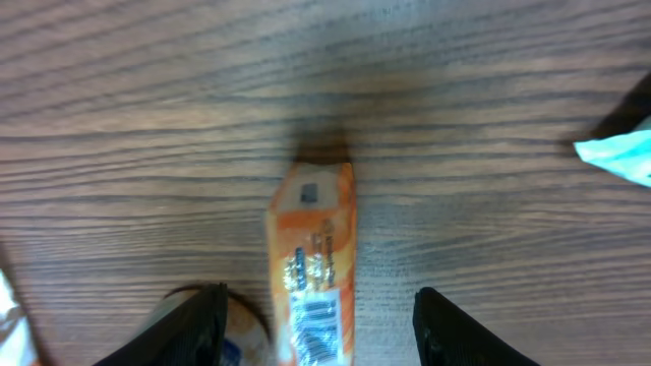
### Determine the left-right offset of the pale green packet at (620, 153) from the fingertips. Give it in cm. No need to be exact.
10 cm right

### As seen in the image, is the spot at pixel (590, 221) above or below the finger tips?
above

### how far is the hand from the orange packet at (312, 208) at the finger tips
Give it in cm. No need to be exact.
3 cm

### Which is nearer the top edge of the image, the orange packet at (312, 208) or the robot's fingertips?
the orange packet at (312, 208)

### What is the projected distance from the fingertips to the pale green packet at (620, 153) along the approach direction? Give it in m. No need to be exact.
0.03 m

